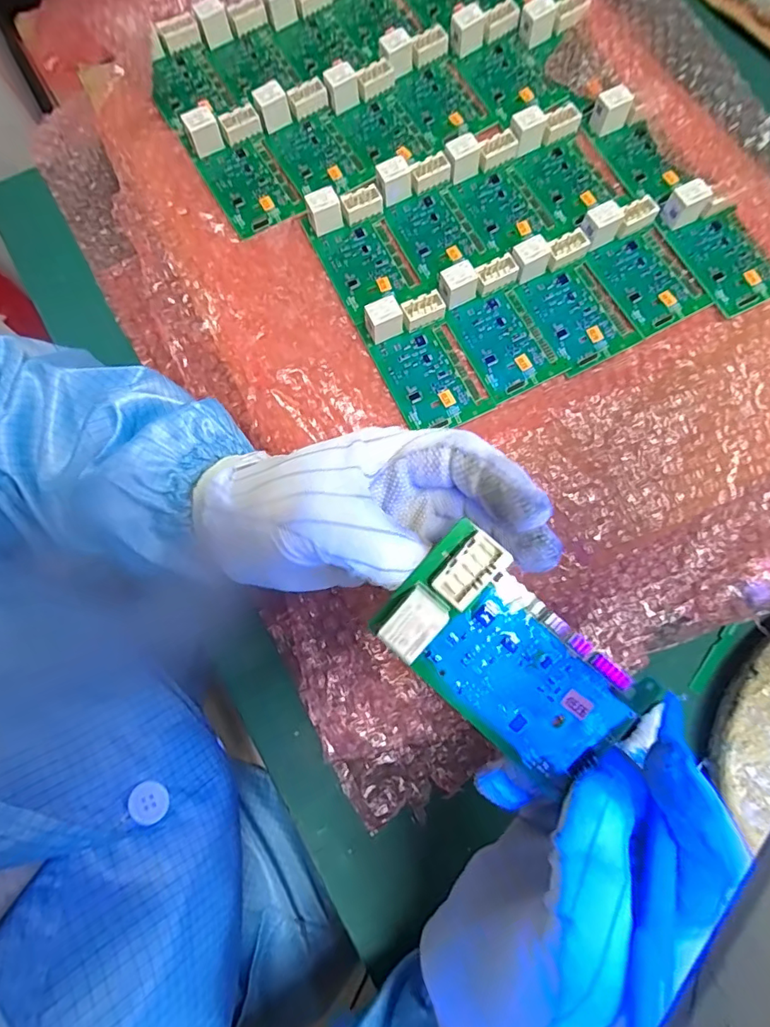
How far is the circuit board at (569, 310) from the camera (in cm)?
34.0
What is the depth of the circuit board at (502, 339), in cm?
33.4
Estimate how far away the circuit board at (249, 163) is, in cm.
36.4
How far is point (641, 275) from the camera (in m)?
0.33
